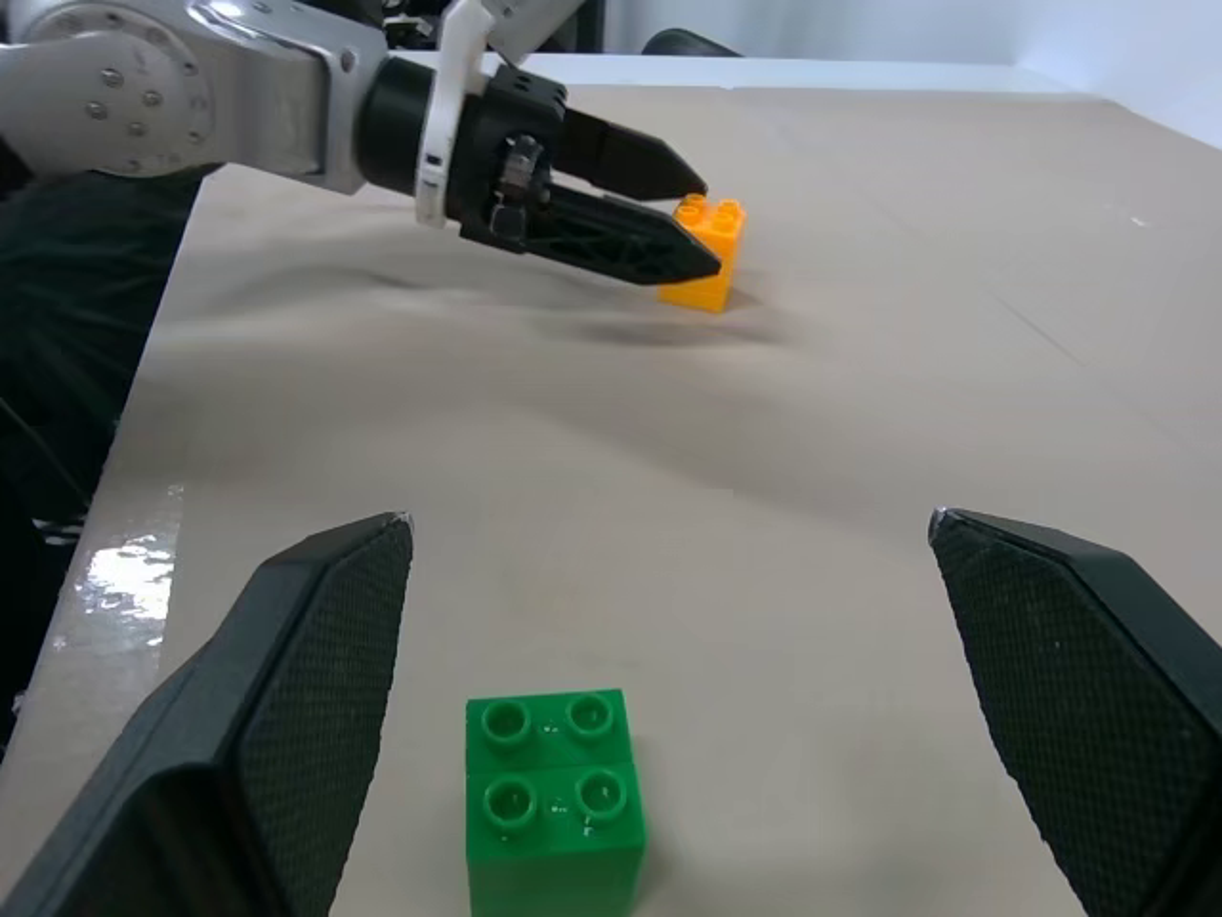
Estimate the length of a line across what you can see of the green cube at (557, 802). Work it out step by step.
True size ≈ 3.2 cm
Edges: (466, 802), (642, 802)
Size in pixels = 642 - 466 = 176 px
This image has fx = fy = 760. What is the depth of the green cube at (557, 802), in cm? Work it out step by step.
Depth = focal length · true size / size in pixels = 760 · 3.2 / 176 = 13.8 cm
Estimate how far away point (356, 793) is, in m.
0.08
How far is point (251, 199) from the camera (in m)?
0.40
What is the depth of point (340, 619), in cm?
7.6
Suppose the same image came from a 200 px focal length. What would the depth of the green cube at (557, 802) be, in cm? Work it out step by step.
Depth = focal length · true size / size in pixels = 200 · 3.2 / 176 = 3.6 cm
